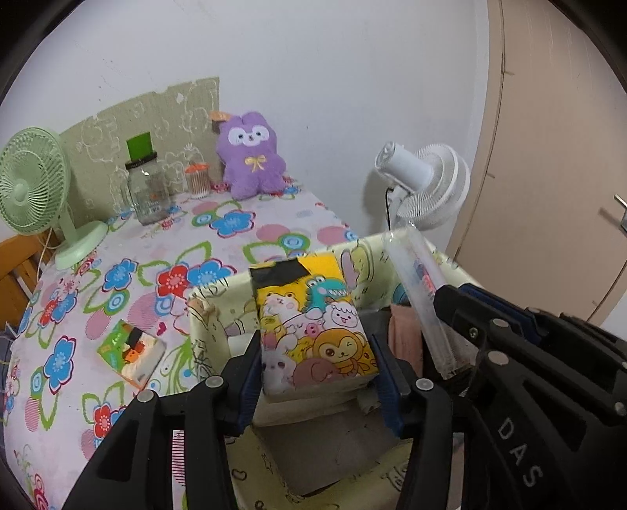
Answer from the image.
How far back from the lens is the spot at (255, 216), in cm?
Maybe 42.2 centimeters.
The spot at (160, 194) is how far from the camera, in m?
It's about 0.397 meters away.
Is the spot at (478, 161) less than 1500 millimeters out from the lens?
Yes.
